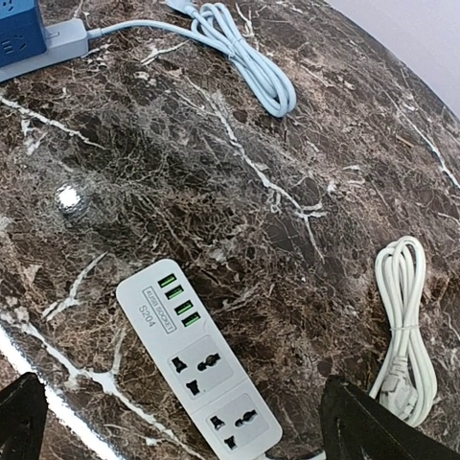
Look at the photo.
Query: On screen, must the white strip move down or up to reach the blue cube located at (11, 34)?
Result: Up
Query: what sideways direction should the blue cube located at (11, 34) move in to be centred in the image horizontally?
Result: Right
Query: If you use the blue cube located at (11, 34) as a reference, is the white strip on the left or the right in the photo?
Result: Right
